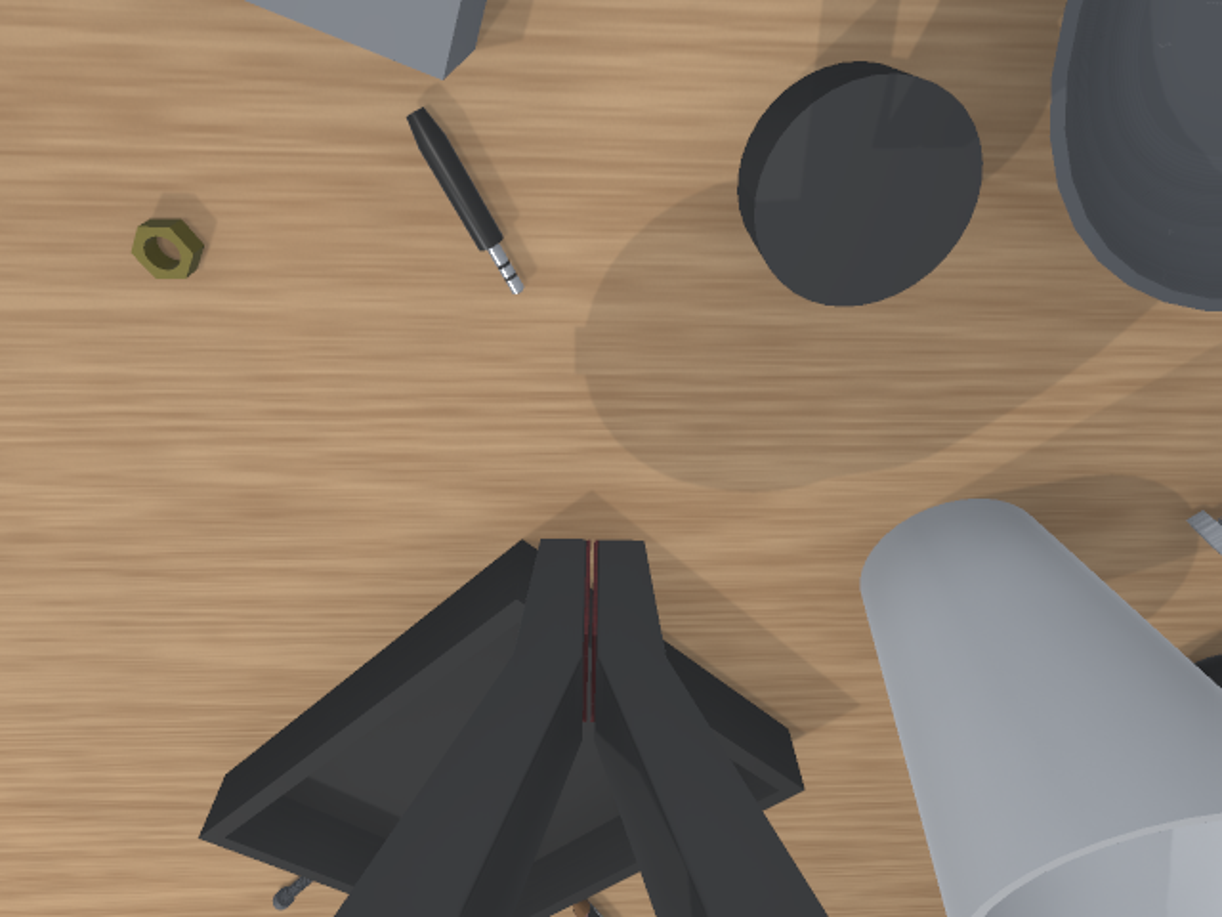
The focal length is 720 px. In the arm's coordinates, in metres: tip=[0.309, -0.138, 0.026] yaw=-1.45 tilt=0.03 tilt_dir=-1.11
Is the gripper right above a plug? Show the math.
Plug: at (461, 191)
Where the gripper would land: (586, 345)
Offset right in the picture ≈ -0.030 m
Offset up in the picture ≈ 0.043 m
Picture right, in the arm's axes = (cos(yaw), sin(yaw)) = (cos(-1.45), sin(-1.45)) = (0.121, -0.993)
Picture up, in the arm's axes = (-sin(yaw), cos(yaw)) = (0.993, 0.121)
Move = offset right × picture right + offset up × picture up = -0.030 × (0.121, -0.993) + 0.043 × (0.993, 0.121) = (0.039, 0.035) m
New position = tip + move = (0.309, -0.138) + (0.039, 0.035) = (0.348, -0.103) m
Length of the move = √(0.039² + 0.035²) = 0.052 m
Lined up (within 0.02 m)? 0.052 ≥ 0.02, so no
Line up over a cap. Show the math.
Cap: at (860, 182)
Where the gripper would land: (586, 345)
Offset right in the picture ≈ 0.059 m
Offset up in the picture ≈ 0.050 m
Picture right, in the arm's axes = (cos(yaw), sin(yaw)) = (cos(-1.45), sin(-1.45)) = (0.121, -0.993)
Picture up, in the arm's axes = (-sin(yaw), cos(yaw)) = (0.993, 0.121)
Move = offset right × picture right + offset up × picture up = 0.059 × (0.121, -0.993) + 0.050 × (0.993, 0.121) = (0.057, -0.053) m
New position = tip + move = (0.309, -0.138) + (0.057, -0.053) = (0.366, -0.191) m
Length of the move = √(0.057² + (-0.053)²) = 0.078 m
Already lined up (within 0.02 m)? 0.078 ≥ 0.02, so no
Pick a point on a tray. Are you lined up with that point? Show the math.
Tray: at (409, 746)
Where the gripper would land: (586, 345)
Offset right in the picture ≈ -0.073 m
Offset up in the picture ≈ -0.183 m
Picture right, in the arm's axes = (cos(yaw), sin(yaw)) = (cos(-1.45), sin(-1.45)) = (0.121, -0.993)
Picture up, in the arm's axes = (-sin(yaw), cos(yaw)) = (0.993, 0.121)
Move = offset right × picture right + offset up × picture up = -0.073 × (0.121, -0.993) + (-0.183) × (0.993, 0.121) = (-0.191, 0.050) m
New position = tip + move = (0.309, -0.138) + (-0.191, 0.050) = (0.118, -0.088) m
Length of the move = √((-0.191)² + 0.050²) = 0.197 m
Lined up (within 0.02 m)? 0.197 ≥ 0.02, so no
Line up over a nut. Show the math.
Nut: at (157, 258)
Where the gripper would land: (586, 345)
Offset right in the picture ≈ -0.107 m
Offset up in the picture ≈ 0.025 m
Picture right, in the arm's axes = (cos(yaw), sin(yaw)) = (cos(-1.45), sin(-1.45)) = (0.121, -0.993)
Picture up, in the arm's axes = (-sin(yaw), cos(yaw)) = (0.993, 0.121)
Move = offset right × picture right + offset up × picture up = -0.107 × (0.121, -0.993) + 0.025 × (0.993, 0.121) = (0.012, 0.109) m
New position = tip + move = (0.309, -0.138) + (0.012, 0.109) = (0.321, -0.029) m
Length of the move = √(0.012² + 0.109²) = 0.110 m
Already lined up (within 0.02 m)? 0.110 ≥ 0.02, so no
